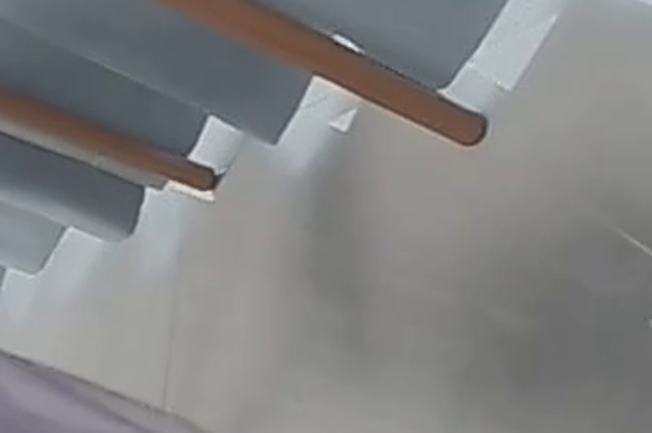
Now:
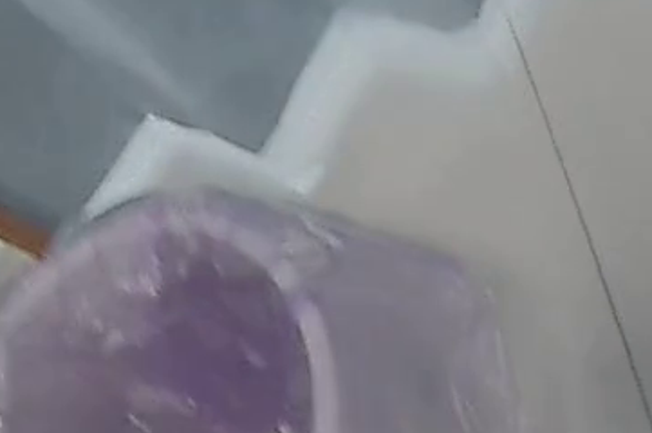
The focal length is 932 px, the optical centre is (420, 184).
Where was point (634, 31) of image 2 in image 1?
out of view
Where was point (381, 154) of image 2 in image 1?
out of view
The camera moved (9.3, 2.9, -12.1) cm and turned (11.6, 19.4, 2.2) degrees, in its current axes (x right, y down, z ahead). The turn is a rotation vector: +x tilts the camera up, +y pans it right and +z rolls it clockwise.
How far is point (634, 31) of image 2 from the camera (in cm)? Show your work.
In image 1: out of view, so can't triangulate
Depth by eye: about 65.7 cm
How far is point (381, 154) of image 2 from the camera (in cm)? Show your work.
In image 1: out of view, so can't triangulate
Depth by eye: about 70.9 cm
